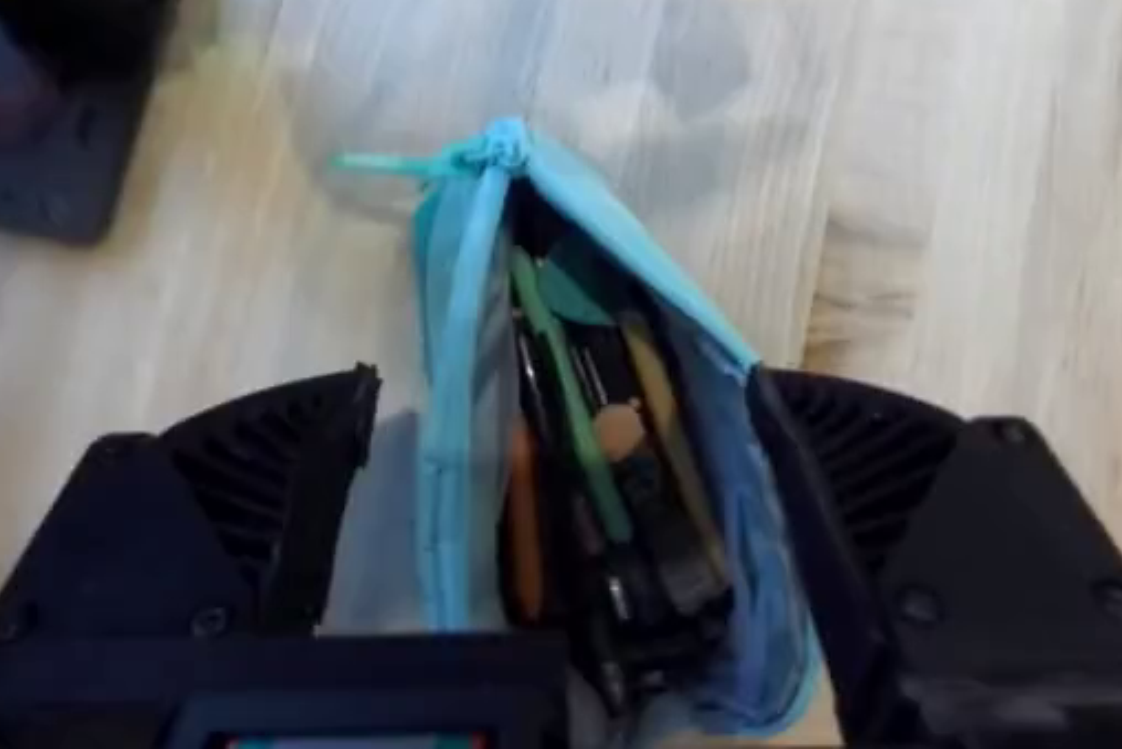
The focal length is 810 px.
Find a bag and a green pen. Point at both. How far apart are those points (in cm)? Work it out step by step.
Bag: pixel (747, 701), depth ≈ 27.8 cm
Green pen: pixel (544, 325), depth ≈ 30.1 cm
Difference across the image ≈ 14.8 cm
Depth difference = 30.1 - 27.8 = 2.3 cm
Straight-line distance = sqrt(difference across the image^2 + depth difference^2) = sqrt(14.8^2 + 2.3^2) = 15.0 cm
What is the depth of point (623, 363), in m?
0.307
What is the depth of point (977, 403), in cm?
35.1
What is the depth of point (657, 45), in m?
0.357
